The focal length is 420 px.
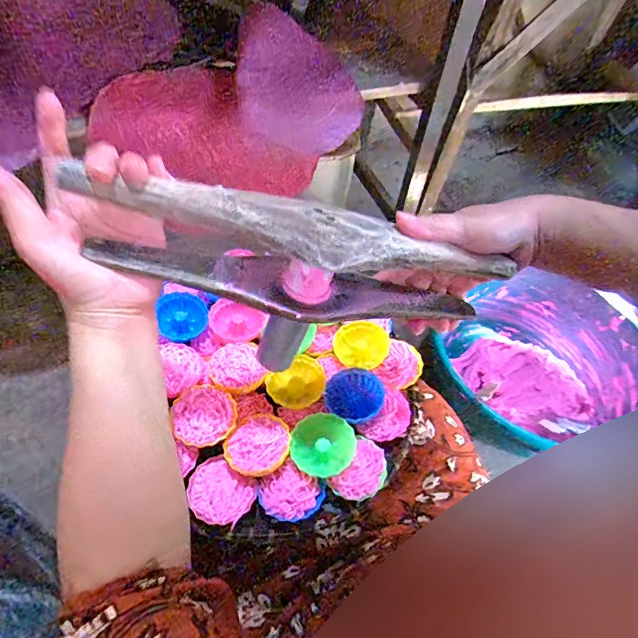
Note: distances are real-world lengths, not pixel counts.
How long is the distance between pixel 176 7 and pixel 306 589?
98.5 cm

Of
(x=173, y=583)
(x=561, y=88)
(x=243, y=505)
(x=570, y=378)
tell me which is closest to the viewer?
(x=173, y=583)

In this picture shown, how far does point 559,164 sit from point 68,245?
5.135 feet

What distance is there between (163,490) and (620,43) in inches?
64.56

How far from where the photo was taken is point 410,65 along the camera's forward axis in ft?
2.452

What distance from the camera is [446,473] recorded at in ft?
1.851

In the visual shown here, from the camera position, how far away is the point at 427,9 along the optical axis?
0.666m

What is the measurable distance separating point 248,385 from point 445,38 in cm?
65.2

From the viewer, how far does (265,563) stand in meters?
0.522

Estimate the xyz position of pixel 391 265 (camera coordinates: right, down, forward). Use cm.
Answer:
(5.0, -3.7, 29.4)

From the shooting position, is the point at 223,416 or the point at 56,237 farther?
the point at 223,416

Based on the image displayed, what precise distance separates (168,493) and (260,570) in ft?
1.006

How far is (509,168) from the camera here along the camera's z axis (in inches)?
63.53

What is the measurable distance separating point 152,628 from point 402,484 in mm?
398

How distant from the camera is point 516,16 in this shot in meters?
0.715

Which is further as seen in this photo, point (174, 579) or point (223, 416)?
point (223, 416)

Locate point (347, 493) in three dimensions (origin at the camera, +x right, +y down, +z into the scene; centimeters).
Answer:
(2.6, 16.3, 39.2)

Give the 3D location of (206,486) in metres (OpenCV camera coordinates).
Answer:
(-0.103, 0.154, 0.382)

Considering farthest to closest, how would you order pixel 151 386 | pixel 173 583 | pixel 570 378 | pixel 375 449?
pixel 570 378 → pixel 375 449 → pixel 151 386 → pixel 173 583

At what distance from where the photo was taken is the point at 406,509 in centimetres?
54.5

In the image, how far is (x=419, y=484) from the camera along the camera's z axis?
556mm

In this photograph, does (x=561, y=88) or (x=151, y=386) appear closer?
(x=151, y=386)

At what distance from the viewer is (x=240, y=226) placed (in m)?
0.263
